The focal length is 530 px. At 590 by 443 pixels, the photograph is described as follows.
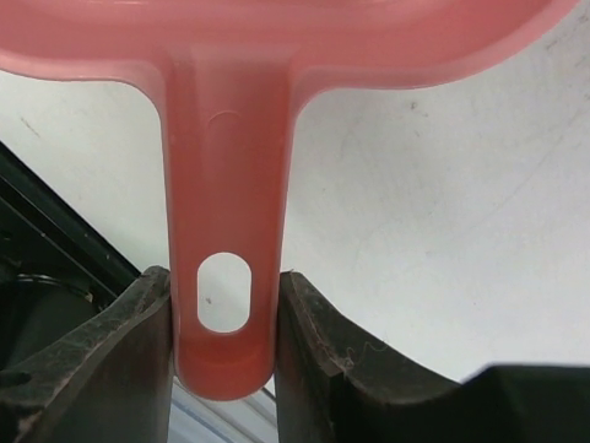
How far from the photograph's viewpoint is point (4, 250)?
0.796 ft

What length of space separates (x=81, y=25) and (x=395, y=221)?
175 millimetres

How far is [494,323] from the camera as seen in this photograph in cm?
32.4

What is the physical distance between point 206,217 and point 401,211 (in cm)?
15.3

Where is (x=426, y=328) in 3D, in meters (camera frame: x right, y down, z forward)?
(0.076, 0.062, 0.324)

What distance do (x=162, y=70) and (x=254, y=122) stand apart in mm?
20

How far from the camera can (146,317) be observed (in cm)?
9.9

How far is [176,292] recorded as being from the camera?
0.379 feet

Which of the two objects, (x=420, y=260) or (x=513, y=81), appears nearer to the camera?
(x=513, y=81)

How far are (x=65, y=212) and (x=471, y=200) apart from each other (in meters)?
0.18

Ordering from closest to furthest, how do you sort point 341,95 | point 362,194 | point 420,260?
point 341,95, point 362,194, point 420,260

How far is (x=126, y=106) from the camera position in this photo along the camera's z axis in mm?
194

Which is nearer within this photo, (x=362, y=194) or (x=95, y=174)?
(x=95, y=174)

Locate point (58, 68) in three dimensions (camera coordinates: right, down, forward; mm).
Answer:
(-45, -29, 95)

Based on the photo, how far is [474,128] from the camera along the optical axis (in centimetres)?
21.6

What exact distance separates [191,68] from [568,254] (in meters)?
0.24

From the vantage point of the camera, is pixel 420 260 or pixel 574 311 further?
pixel 574 311

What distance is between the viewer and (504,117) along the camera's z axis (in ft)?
0.70

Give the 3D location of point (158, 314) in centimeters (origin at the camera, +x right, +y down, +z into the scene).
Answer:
(-2.6, 1.8, 9.8)

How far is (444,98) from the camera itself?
0.671ft

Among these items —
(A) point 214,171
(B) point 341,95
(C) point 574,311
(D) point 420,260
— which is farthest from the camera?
(C) point 574,311

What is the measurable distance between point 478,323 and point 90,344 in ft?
0.92

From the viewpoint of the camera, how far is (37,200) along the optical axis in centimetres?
22.6
